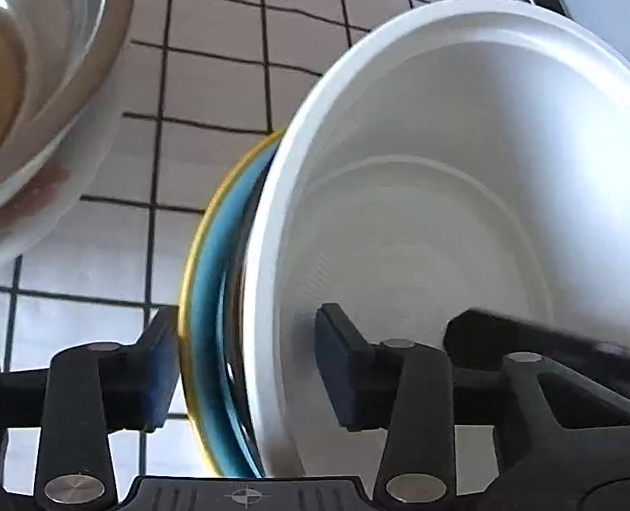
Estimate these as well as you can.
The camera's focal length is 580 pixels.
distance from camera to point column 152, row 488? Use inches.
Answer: 2.5 inches
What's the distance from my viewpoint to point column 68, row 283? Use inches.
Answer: 7.4 inches
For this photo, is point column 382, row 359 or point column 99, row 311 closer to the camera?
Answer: point column 382, row 359
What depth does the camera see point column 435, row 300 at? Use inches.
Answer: 6.7 inches
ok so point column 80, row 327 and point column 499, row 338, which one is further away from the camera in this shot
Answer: point column 80, row 327
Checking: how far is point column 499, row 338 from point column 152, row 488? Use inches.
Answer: 4.1 inches
